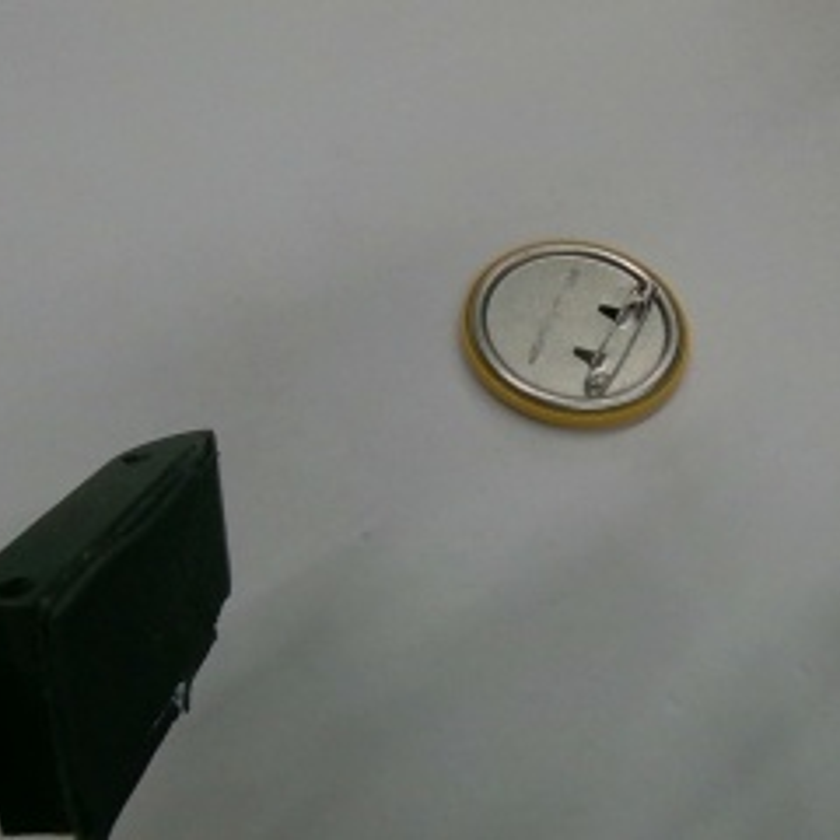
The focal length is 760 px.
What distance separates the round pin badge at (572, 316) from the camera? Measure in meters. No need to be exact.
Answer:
0.15 m
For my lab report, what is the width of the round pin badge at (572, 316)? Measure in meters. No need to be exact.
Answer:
0.04 m
